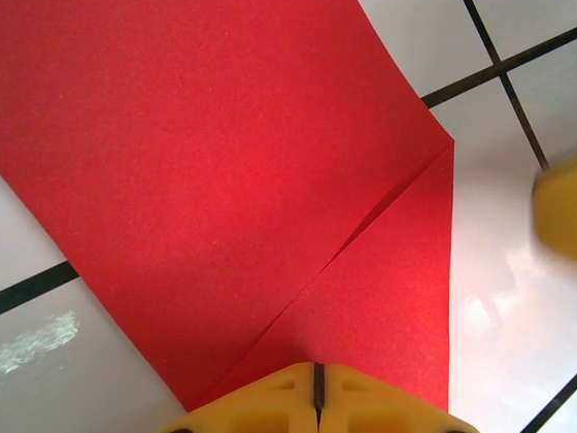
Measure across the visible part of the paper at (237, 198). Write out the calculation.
Actual span ≈ 10.5 cm
Opposite edges: (21, 198), (452, 198)
Span in pixels = 452 − 21 = 431 px
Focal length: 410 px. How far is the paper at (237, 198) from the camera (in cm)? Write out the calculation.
Distance from the camera = focal length × actual span ÷ span in pixels = 410 × 10.5 ÷ 431 = 10.0 cm
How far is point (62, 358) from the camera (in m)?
0.079
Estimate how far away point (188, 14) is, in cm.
9.5
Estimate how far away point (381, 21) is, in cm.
11.7
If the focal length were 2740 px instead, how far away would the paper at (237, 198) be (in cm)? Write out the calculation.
Distance from the camera = focal length × actual span ÷ span in pixels = 2740 × 10.5 ÷ 431 = 66.8 cm
